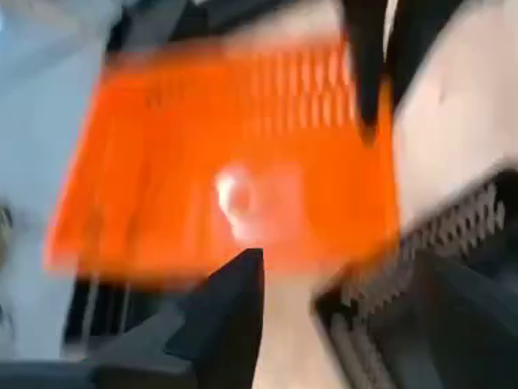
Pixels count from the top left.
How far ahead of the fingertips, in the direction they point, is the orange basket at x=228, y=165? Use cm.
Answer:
15.4
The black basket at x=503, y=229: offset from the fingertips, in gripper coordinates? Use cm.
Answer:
12.6 to the right, 6.9 down, 17.3 forward
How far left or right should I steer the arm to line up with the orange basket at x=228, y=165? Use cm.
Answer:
5.3 to the left
